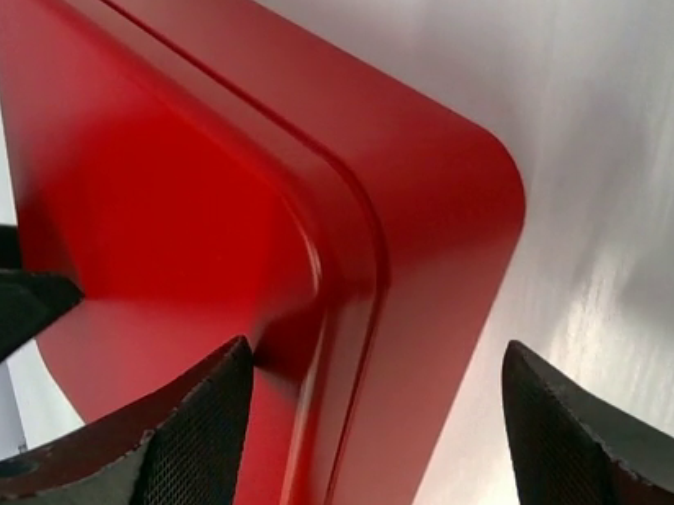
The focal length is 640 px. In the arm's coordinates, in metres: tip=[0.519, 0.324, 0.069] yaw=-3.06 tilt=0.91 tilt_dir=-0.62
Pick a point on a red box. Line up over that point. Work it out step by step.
Red box: at (228, 177)
Going straight down, the gripper lands at: (376, 351)
Error right in the image: about -0.022 m
Error up in the image: about 0.041 m
Image right, in the arm's axes = (cos(yaw), sin(yaw)) = (cos(-3.06), sin(-3.06)) = (-0.997, -0.082)
Image up, in the arm's axes = (-sin(yaw), cos(yaw)) = (0.082, -0.997)
Move = error right * image right + error up * image up = -0.022 * (-0.997, -0.082) + 0.041 * (0.082, -0.997) = (0.025, -0.039) m
New position = tip + move = (0.519, 0.324) + (0.025, -0.039) = (0.544, 0.285) m
Distance to move = sqrt(0.025^2 + (-0.039)^2) = 0.046 m
Lined up before the move (within 0.02 m)? 0.046 >= 0.02, so no
